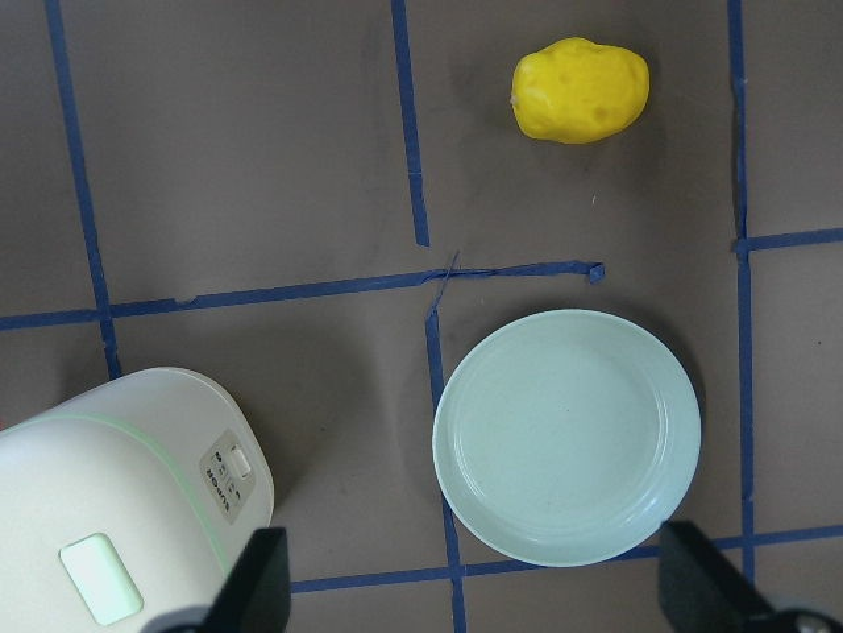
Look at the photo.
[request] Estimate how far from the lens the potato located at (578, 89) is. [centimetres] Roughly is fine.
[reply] about 38 cm
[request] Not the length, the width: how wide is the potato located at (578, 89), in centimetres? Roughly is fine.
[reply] about 9 cm
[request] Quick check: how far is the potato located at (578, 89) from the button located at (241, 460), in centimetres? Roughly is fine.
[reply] about 32 cm
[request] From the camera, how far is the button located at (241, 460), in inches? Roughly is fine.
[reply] about 16 in
